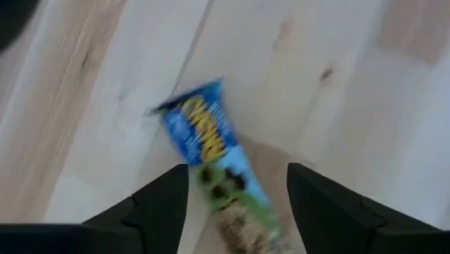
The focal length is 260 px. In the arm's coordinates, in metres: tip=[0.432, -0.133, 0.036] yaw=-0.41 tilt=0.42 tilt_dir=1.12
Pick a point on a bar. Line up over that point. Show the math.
Bar: pixel (213, 157)
Going straight down, the gripper lands at: (235, 171)
Error right in the picture: about -0.011 m
Error up in the picture: about 0.007 m
Picture right, in the arm's axes = (cos(yaw), sin(yaw)) = (cos(-0.41), sin(-0.41)) = (0.917, -0.399)
Picture up, in the arm's axes = (-sin(yaw), cos(yaw)) = (0.399, 0.917)
Move = error right * picture right + error up * picture up = -0.011 * (0.917, -0.399) + 0.007 * (0.399, 0.917) = (-0.007, 0.011) m
Target = tip + move = (0.432, -0.133) + (-0.007, 0.011) = (0.425, -0.122) m
Length of the move = sqrt((-0.007)^2 + 0.011^2) = 0.013 m
Lined up to begin with (within 0.02 m)? 0.013 < 0.02, so yes
